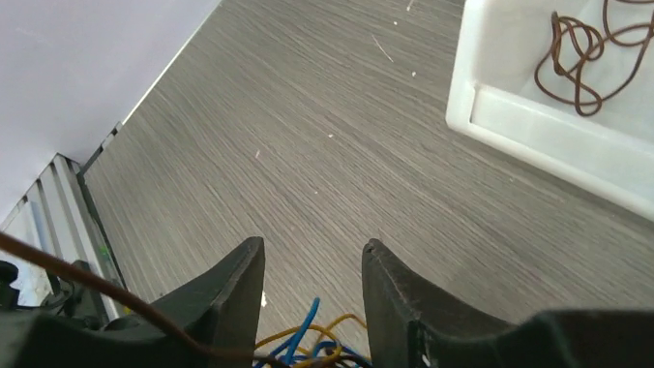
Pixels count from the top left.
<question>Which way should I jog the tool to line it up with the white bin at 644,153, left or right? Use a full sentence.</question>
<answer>The side of the gripper that the white bin at 644,153 is on is the right.</answer>
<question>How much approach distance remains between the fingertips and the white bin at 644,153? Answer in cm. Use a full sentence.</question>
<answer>Along the tool axis, the white bin at 644,153 sits beyond the tool tip by 3.5 cm.</answer>
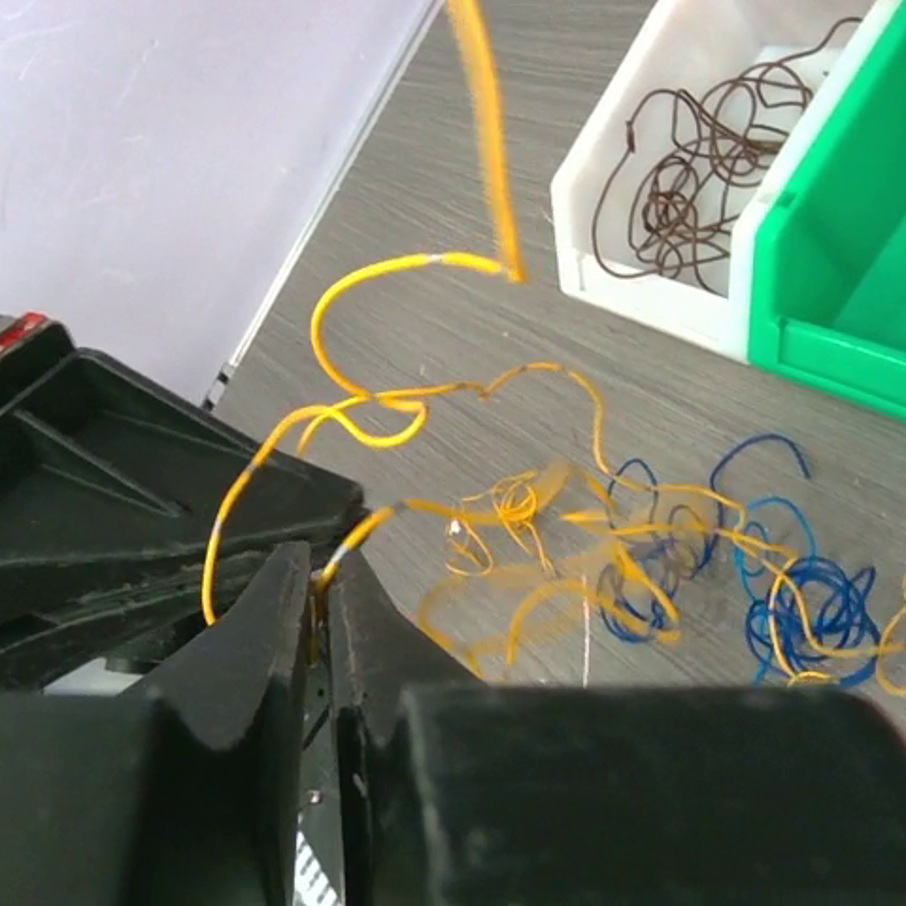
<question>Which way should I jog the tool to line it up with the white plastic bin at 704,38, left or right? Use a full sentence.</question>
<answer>The side of the gripper that the white plastic bin at 704,38 is on is the right.</answer>
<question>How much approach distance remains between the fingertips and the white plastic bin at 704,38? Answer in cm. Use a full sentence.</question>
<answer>Along the tool axis, the white plastic bin at 704,38 sits beyond the tool tip by 35.6 cm.</answer>
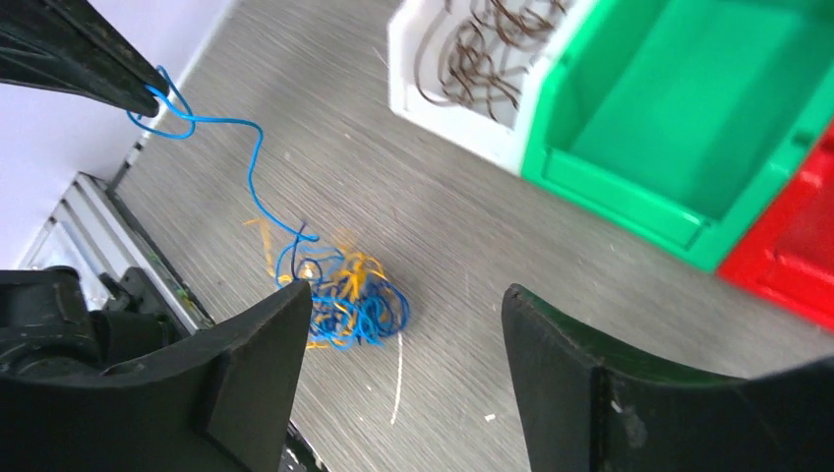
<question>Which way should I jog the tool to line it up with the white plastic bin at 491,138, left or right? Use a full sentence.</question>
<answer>The side of the gripper that the white plastic bin at 491,138 is on is the right.</answer>
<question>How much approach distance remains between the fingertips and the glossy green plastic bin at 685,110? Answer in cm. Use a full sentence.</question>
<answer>Along the tool axis, the glossy green plastic bin at 685,110 sits beyond the tool tip by 15.5 cm.</answer>
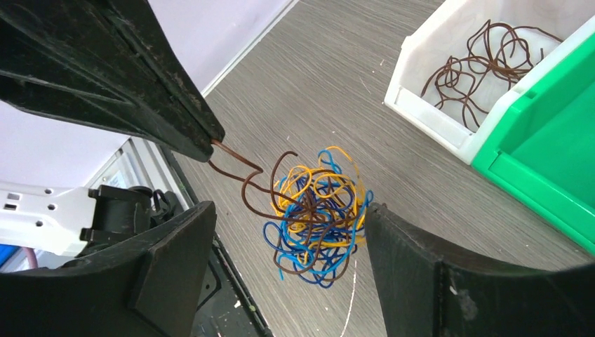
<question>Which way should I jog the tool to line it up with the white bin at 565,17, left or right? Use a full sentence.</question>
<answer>The side of the gripper that the white bin at 565,17 is on is the right.</answer>
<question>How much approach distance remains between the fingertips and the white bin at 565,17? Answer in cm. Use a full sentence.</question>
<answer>Along the tool axis, the white bin at 565,17 sits beyond the tool tip by 21.1 cm.</answer>
